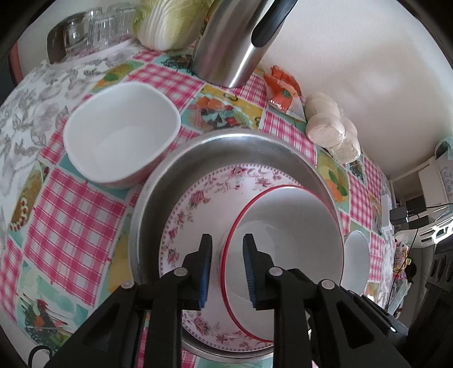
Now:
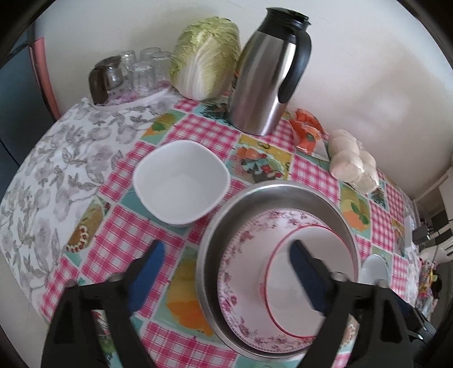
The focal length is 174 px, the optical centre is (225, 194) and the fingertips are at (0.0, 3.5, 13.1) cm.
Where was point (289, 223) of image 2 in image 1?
[258, 184]
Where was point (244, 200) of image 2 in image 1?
[197, 150]
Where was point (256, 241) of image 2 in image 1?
[213, 206]
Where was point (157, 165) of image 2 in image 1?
[96, 113]
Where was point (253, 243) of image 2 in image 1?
[208, 208]
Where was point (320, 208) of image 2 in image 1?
[297, 167]
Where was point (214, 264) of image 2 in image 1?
[155, 238]
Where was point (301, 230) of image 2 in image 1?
[274, 192]
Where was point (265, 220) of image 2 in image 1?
[226, 178]
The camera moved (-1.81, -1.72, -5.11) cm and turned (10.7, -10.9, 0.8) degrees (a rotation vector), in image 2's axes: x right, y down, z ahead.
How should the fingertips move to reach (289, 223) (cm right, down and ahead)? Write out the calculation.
In image 1: (258, 184)
Lens distortion: small
Corrected for the turn = (258, 184) rotated by (-10.7, 10.9, -0.8) degrees = (295, 216)
Parallax in y = 216 - 223 = -7 px, too small to triangulate
Depth ≈ 21.8 cm
Right of the camera ≈ 8.5 cm
Down from the camera ≈ 3.8 cm
Offset = (right, down, depth) - fingertips = (8.5, 3.8, 21.8) - (0.0, 3.5, 13.1) = (8.5, 0.3, 8.7) cm
Between the fingers? no
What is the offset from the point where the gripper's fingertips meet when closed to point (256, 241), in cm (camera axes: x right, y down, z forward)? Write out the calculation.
In image 1: (213, 206)
Lens distortion: small
Corrected for the turn = (213, 206) rotated by (-10.7, 10.9, -0.8) degrees = (247, 240)
Parallax in x = 247 - 256 = -9 px, too small to triangulate
Depth ≈ 20.8 cm
Right of the camera ≈ 3.8 cm
Down from the camera ≈ 5.8 cm
Offset = (right, down, depth) - fingertips = (3.8, 5.8, 20.8) - (0.0, 3.5, 13.1) = (3.8, 2.3, 7.7) cm
Between the fingers? no
